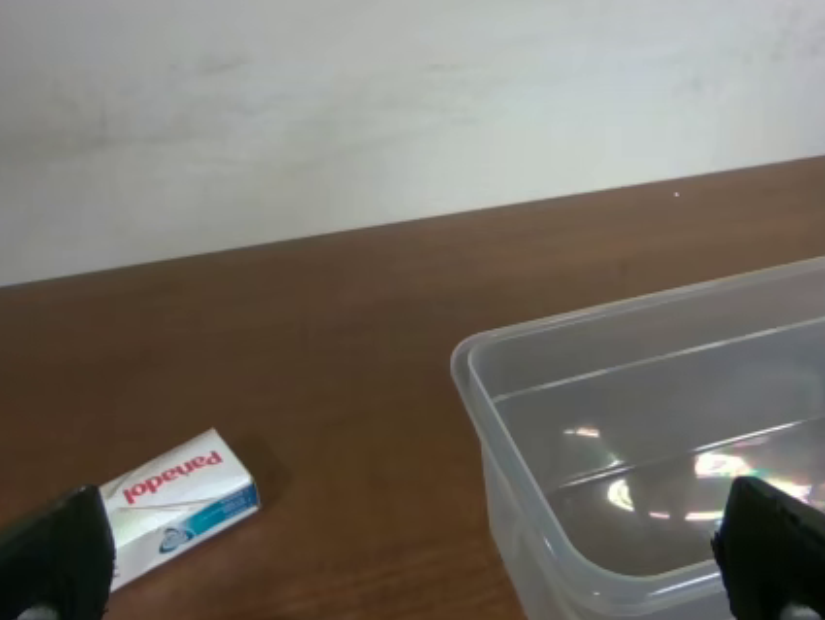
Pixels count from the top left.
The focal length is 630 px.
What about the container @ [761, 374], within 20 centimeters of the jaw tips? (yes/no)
no
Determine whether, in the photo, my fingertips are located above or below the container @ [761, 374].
below
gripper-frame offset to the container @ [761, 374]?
right 17.0 centimeters, then down 10.3 centimeters, then forward 19.2 centimeters
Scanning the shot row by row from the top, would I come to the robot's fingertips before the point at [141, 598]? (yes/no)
yes
